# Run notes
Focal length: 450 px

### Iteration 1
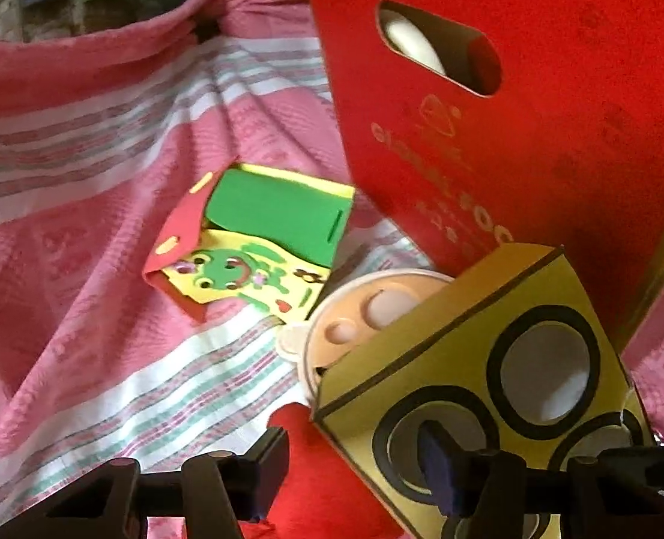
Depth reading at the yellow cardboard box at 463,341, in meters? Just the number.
0.127

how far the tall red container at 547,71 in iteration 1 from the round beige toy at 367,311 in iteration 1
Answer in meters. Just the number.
0.160


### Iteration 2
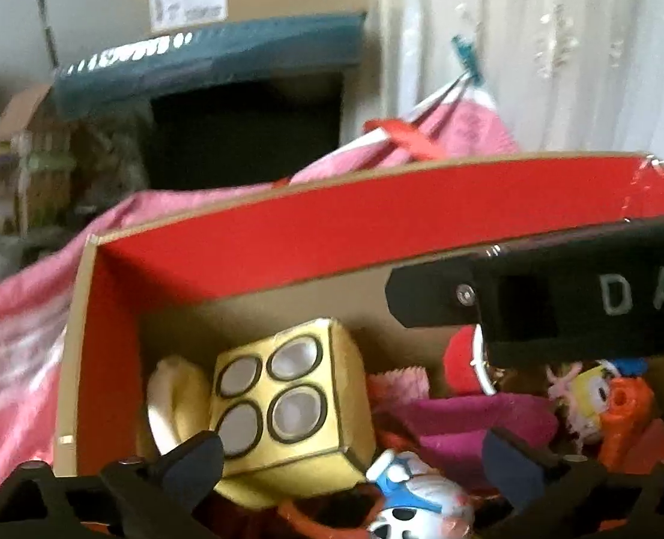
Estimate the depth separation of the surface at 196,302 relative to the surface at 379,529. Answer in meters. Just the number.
0.101

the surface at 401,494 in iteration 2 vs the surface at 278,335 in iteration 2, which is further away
surface at 278,335 in iteration 2

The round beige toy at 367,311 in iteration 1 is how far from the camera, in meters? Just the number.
0.248

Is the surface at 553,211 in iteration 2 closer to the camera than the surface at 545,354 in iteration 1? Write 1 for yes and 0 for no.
0

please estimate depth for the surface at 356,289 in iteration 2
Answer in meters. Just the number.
0.350

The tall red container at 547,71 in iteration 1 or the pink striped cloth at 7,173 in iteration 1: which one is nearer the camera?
tall red container

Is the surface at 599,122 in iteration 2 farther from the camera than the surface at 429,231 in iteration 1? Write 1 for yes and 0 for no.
1

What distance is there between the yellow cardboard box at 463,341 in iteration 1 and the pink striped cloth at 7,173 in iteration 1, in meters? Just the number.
0.272

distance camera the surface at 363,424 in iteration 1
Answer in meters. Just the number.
0.129

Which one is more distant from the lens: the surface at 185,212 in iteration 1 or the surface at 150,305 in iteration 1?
surface at 150,305 in iteration 1

